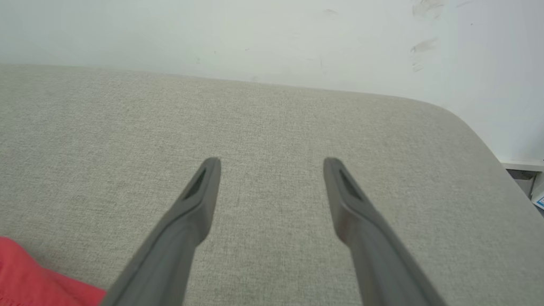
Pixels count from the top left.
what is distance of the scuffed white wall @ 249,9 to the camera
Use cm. 50.0 centimetres.
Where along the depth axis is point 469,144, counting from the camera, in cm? 33.8 centimetres.
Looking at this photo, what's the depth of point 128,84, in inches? 14.4 inches.
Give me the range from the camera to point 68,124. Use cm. 28.0 centimetres.
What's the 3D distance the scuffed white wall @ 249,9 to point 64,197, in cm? 44.8 centimetres.
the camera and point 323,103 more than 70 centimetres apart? No.
